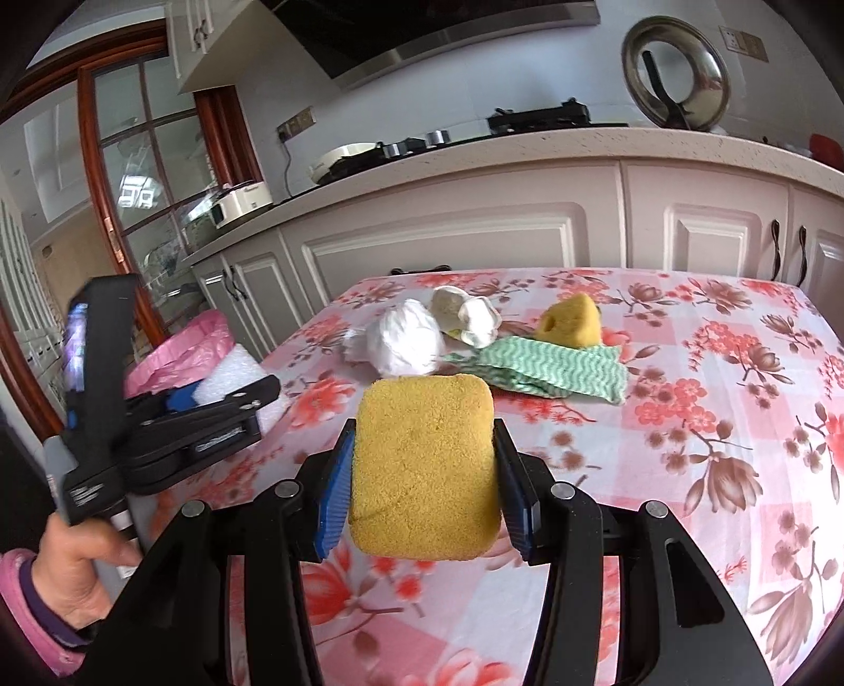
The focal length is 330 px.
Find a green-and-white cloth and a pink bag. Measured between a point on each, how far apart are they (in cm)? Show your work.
Green-and-white cloth: pixel (534, 368), depth ~ 23.1 cm
Pink bag: pixel (185, 358), depth ~ 34.7 cm
Offset in the image plane ~ 39.8 cm
Depth offset = 34.7 - 23.1 = 11.6 cm
Straight-line distance = sqrt(offset in the image plane**2 + depth offset**2) = sqrt(39.8**2 + 11.6**2) = 41.5 cm
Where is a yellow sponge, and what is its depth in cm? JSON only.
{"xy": [423, 467], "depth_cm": 10.0}
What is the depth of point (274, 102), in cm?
106.8
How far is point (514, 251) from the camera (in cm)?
49.0
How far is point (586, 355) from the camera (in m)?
0.226
